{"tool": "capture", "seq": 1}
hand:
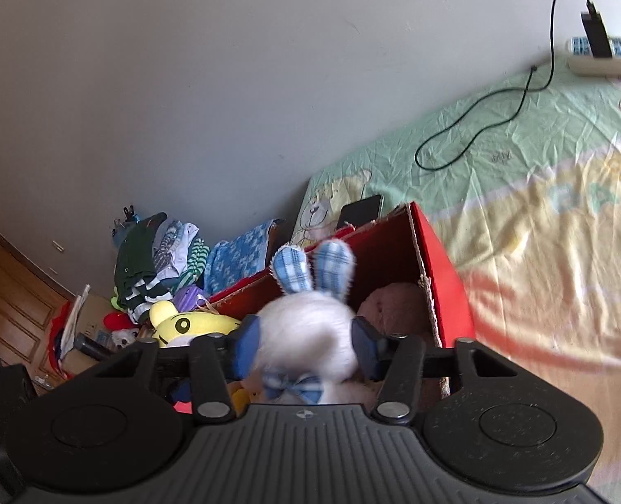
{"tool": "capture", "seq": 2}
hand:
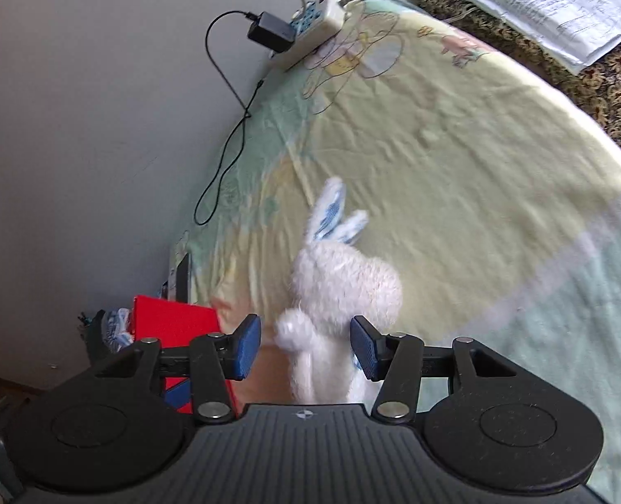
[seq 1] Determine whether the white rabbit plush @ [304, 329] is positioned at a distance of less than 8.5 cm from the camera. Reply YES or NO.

NO

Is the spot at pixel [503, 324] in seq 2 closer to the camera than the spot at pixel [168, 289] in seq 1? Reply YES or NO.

YES

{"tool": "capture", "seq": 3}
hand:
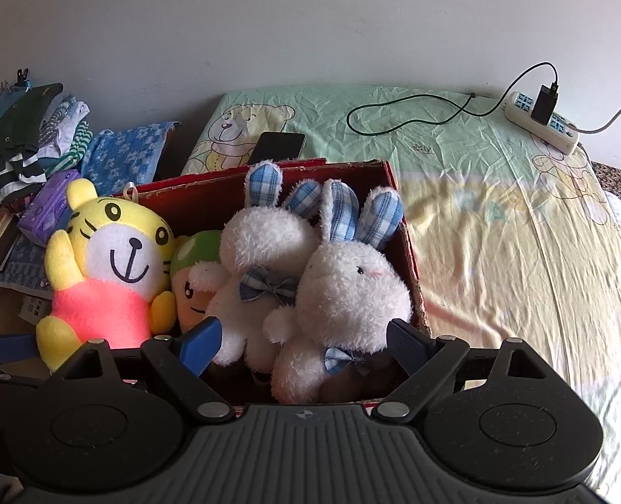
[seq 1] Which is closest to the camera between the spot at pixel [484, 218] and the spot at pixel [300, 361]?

the spot at pixel [300, 361]

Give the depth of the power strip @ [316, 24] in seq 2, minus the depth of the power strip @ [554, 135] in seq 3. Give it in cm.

-5.9 cm

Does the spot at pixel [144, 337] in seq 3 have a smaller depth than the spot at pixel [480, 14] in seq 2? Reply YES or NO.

YES

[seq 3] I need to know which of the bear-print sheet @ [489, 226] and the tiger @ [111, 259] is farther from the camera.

the bear-print sheet

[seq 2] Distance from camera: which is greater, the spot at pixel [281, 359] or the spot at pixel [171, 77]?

the spot at pixel [171, 77]

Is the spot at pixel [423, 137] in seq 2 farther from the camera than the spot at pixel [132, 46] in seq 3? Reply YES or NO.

NO

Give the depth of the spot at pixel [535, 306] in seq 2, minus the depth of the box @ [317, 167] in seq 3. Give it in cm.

-11.8 cm

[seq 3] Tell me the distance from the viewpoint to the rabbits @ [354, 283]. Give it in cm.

16.2 cm

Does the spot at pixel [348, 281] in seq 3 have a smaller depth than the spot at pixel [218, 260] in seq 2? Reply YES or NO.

YES

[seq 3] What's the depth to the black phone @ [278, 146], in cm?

43.7 cm

